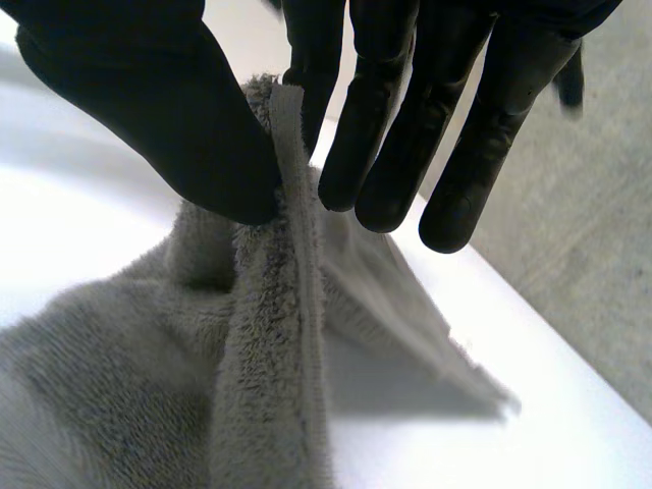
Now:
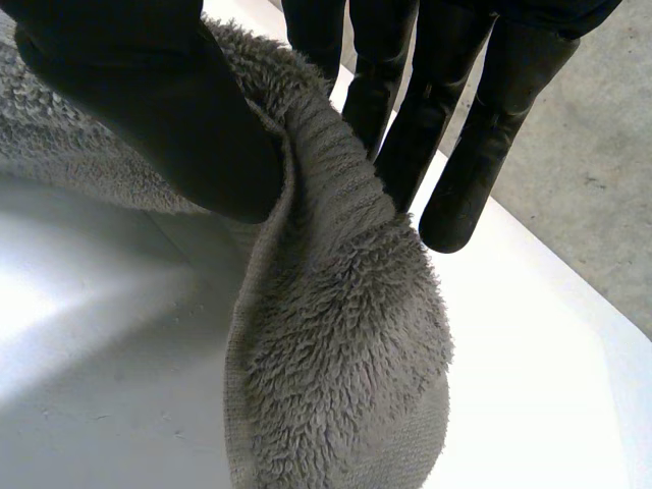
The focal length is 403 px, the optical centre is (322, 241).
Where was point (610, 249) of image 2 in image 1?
out of view
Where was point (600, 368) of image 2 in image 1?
out of view
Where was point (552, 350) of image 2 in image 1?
out of view
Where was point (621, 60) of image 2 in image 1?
out of view
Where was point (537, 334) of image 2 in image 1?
out of view
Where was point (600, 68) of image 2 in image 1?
out of view
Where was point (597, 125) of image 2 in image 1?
out of view
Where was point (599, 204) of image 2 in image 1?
out of view
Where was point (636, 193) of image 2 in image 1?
out of view
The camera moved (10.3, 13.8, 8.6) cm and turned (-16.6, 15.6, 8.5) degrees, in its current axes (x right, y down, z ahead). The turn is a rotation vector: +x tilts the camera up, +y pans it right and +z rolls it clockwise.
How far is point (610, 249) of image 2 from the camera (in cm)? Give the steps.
In image 1: out of view, so can't triangulate
Depth: about 57.3 cm
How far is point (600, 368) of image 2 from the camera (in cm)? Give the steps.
In image 1: out of view, so can't triangulate
Depth: about 48.3 cm
